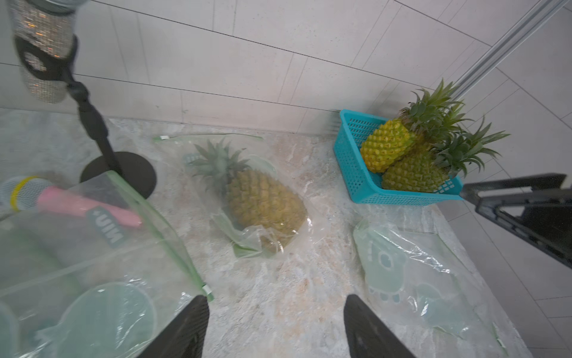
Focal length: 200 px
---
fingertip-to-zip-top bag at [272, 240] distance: 0.200 meters
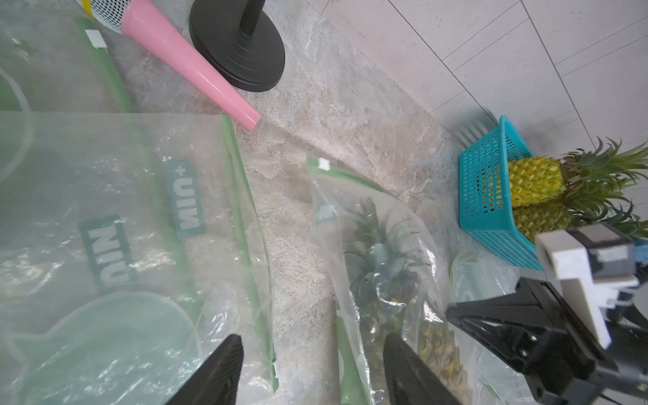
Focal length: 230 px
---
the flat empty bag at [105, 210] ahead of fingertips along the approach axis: 0.100 meters
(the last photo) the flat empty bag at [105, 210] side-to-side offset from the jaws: left by 0.168 meters
